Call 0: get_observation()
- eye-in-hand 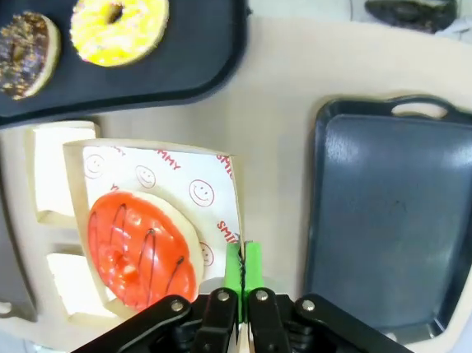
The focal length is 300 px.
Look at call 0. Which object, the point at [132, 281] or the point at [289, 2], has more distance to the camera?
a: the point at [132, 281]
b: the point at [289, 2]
b
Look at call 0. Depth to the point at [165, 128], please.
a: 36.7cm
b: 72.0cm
a
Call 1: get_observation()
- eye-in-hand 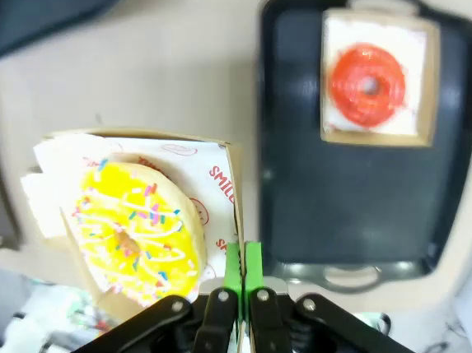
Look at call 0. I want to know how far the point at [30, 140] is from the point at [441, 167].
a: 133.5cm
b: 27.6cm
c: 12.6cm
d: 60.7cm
d
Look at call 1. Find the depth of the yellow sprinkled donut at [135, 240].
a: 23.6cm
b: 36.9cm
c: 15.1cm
c
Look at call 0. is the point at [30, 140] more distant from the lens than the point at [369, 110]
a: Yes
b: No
a
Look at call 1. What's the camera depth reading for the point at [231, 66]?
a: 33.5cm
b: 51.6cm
a
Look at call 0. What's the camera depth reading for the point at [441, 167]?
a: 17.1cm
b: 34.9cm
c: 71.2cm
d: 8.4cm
b
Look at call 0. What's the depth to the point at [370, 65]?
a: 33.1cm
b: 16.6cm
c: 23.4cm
a
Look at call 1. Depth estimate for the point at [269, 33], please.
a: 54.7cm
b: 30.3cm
b
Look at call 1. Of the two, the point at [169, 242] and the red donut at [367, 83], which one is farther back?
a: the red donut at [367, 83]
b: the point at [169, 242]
a
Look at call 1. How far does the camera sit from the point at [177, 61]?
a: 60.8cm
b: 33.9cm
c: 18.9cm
b
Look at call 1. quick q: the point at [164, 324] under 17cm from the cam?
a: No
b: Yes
b
